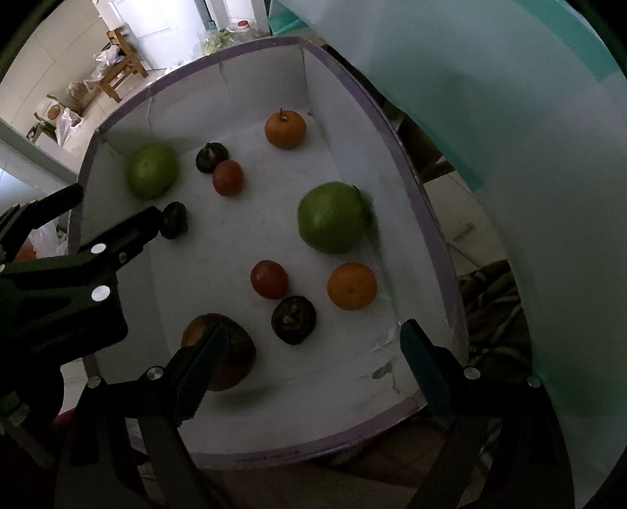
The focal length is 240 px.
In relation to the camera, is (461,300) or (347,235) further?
(347,235)

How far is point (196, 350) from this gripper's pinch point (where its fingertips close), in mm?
67

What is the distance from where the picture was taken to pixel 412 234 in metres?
0.14

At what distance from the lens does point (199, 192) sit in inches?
9.30

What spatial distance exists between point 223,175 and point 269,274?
107mm

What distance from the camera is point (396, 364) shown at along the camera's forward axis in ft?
0.51

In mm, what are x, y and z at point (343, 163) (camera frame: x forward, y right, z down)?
(214, 27, -91)

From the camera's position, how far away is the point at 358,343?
20.5 cm

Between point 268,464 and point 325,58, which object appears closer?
point 268,464

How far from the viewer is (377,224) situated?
187 millimetres

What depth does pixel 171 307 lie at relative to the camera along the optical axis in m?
0.21

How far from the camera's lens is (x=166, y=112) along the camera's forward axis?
0.18m

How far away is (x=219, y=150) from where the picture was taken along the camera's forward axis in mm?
226

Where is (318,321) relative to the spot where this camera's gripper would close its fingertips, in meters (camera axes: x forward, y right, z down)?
(0.081, 0.002, 0.018)

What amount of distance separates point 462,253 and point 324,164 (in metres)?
0.60

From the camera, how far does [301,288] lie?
215 mm

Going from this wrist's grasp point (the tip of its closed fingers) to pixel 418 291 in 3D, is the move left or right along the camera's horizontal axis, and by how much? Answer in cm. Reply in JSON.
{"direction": "right", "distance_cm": 6.6}

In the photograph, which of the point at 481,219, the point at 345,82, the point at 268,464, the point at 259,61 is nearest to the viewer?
the point at 268,464

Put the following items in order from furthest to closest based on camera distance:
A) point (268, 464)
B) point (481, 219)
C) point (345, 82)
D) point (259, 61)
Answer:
point (481, 219), point (259, 61), point (345, 82), point (268, 464)

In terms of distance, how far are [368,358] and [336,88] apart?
0.23 metres

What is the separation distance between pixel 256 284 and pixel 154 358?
0.13 metres

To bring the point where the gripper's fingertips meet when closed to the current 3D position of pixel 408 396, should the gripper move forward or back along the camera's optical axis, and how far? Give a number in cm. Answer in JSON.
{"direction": "back", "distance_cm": 2.1}

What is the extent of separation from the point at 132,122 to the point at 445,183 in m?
0.81

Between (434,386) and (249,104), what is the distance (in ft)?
0.96

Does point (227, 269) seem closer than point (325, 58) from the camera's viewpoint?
No

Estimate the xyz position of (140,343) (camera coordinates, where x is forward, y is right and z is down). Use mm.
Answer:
(176, -167, 80)

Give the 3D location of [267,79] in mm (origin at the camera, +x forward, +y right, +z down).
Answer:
(197, -50, -189)
